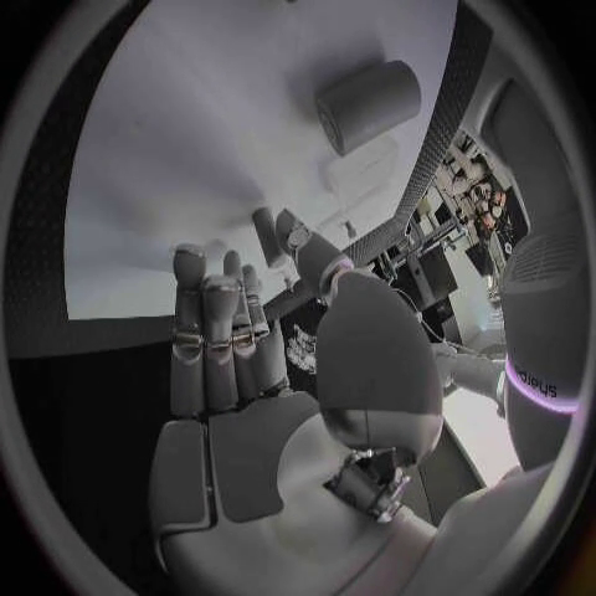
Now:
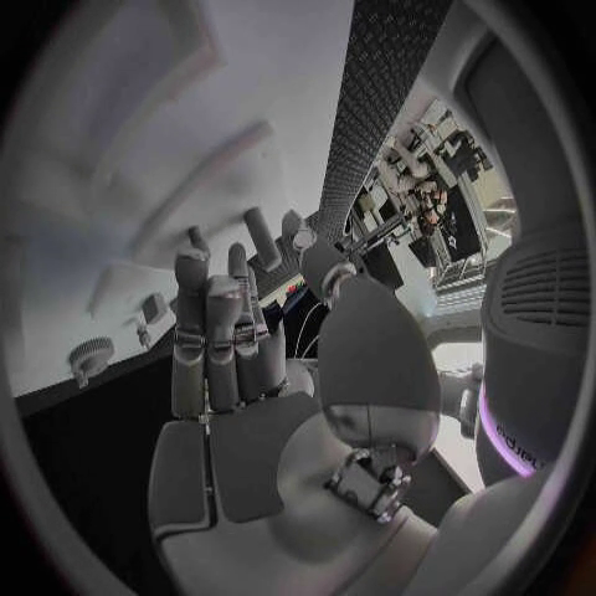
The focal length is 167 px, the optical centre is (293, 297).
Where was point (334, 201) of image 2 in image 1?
[402, 211]
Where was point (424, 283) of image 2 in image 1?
[480, 293]
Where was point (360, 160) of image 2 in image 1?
[420, 186]
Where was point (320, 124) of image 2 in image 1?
[404, 176]
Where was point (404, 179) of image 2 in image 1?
[458, 181]
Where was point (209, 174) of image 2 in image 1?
[362, 198]
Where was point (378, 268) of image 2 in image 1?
[433, 272]
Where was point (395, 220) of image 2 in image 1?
[450, 223]
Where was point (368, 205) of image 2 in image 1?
[424, 208]
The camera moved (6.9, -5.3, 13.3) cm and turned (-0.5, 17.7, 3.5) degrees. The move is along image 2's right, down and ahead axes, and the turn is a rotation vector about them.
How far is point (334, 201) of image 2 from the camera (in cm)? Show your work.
Same point in image 1: (402, 211)
Lens distortion: too large to triangulate
Depth ~ 24.9 cm
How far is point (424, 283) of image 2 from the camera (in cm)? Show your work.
Same point in image 1: (480, 293)
Lens distortion: too large to triangulate
Depth ~ 296.0 cm
